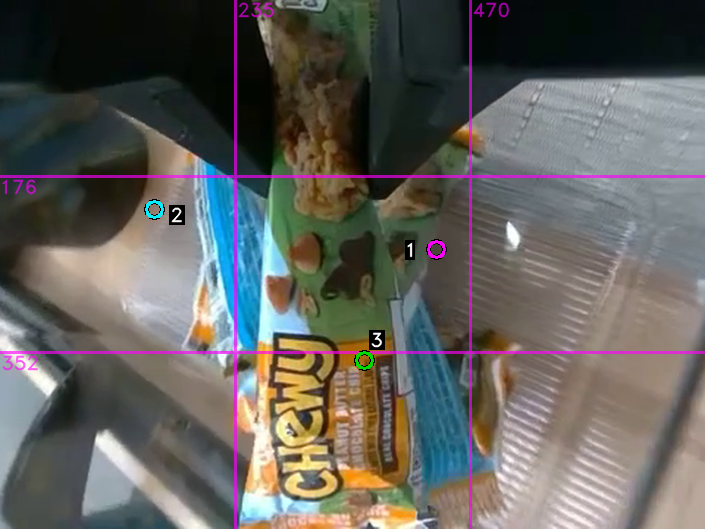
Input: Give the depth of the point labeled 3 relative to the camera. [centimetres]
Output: 8.8 cm
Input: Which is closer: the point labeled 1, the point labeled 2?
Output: the point labeled 1
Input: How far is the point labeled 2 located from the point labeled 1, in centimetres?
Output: 15.5 cm
